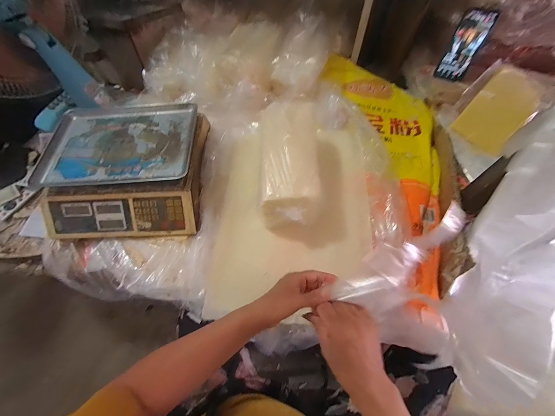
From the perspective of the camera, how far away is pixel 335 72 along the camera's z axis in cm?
77.8

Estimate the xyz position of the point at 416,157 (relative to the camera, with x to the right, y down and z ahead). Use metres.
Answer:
(0.368, -0.134, 0.623)

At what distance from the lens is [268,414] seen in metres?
0.382

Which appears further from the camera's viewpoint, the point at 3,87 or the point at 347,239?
the point at 3,87

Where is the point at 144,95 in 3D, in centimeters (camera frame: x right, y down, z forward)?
(-41.2, -35.1, 73.0)

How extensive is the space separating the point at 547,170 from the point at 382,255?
8.68 inches

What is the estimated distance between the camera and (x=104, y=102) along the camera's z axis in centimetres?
68.2

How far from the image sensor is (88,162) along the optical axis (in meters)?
0.531

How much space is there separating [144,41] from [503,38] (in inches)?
40.14

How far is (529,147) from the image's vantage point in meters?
0.309

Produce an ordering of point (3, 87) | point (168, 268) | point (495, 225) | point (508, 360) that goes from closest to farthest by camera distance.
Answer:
point (508, 360)
point (495, 225)
point (168, 268)
point (3, 87)

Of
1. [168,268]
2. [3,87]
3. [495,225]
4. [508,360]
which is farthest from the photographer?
[3,87]

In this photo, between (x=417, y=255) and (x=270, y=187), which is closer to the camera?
(x=417, y=255)

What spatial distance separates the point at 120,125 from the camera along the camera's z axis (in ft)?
1.909

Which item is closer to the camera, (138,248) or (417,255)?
(417,255)

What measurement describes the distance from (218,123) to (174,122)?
14.9 centimetres

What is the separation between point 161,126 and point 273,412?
634mm

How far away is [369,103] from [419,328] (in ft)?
2.010

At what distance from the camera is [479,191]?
469mm

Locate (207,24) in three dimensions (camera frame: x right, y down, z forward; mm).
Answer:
(-238, -626, 800)

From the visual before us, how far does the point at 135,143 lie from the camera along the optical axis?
0.553m

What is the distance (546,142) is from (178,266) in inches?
24.23

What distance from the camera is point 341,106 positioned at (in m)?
0.646
